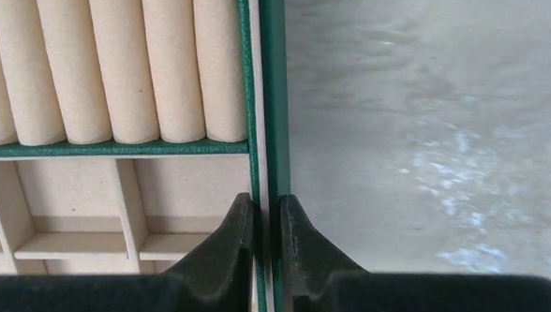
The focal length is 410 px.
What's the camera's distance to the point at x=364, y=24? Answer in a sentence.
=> The point at x=364, y=24 sits about 16.8 cm away.
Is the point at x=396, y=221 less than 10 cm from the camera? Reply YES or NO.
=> NO
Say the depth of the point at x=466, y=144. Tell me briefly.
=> Roughly 18.1 cm from the viewpoint.
